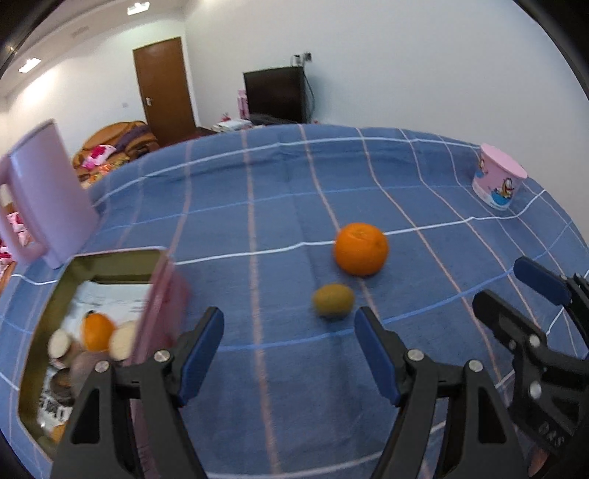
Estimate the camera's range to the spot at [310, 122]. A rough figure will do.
Close to 144 centimetres.
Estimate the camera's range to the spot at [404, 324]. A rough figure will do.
Close to 15 centimetres.
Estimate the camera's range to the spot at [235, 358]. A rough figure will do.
Close to 14 centimetres.
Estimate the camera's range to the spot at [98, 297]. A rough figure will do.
Close to 18 centimetres.
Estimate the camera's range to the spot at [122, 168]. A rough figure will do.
Close to 30 centimetres.
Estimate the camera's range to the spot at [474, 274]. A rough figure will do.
Close to 17 centimetres.
